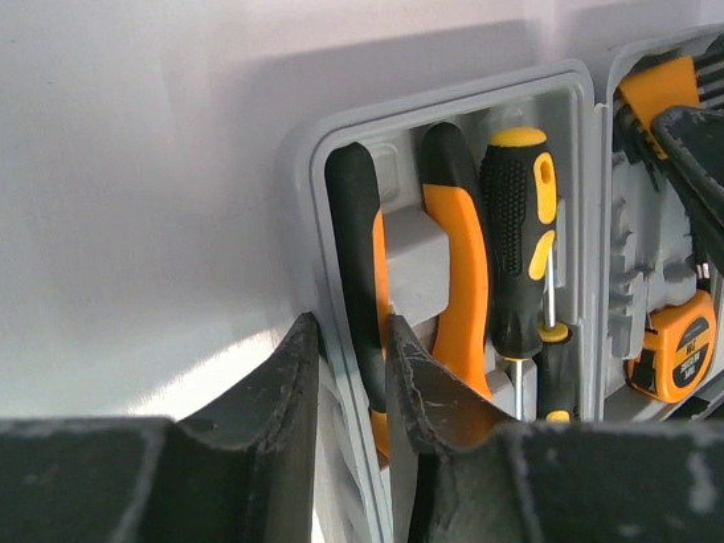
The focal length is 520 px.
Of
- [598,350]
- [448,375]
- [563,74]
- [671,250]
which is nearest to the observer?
[448,375]

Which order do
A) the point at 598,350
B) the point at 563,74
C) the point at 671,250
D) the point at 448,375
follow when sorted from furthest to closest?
the point at 671,250
the point at 598,350
the point at 563,74
the point at 448,375

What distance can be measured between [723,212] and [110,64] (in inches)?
8.26

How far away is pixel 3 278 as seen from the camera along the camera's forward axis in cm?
11.1

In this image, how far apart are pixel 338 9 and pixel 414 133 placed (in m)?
0.040

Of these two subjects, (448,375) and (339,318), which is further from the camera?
(339,318)

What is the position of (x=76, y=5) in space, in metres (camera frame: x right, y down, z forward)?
(-0.060, -0.056, 0.107)

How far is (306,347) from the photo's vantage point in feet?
0.388

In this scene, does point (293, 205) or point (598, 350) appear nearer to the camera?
point (293, 205)

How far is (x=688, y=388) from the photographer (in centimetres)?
28.4

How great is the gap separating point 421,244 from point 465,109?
0.131 feet

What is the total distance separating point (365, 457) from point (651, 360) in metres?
0.185

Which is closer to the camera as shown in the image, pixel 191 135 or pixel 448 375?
pixel 448 375

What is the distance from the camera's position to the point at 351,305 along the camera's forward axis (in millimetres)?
140

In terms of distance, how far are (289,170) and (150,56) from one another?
0.041 meters

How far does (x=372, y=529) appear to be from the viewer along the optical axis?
0.172 m

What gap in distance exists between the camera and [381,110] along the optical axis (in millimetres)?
133

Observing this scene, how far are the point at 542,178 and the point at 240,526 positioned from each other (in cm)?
13.8

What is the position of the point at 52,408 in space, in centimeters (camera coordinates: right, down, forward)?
(-7.5, 3.3, 12.4)

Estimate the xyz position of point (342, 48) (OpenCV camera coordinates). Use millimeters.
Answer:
(-6, -63, 145)

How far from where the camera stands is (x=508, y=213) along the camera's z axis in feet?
0.522

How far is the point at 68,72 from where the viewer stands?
10.9cm

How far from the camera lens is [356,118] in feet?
0.427
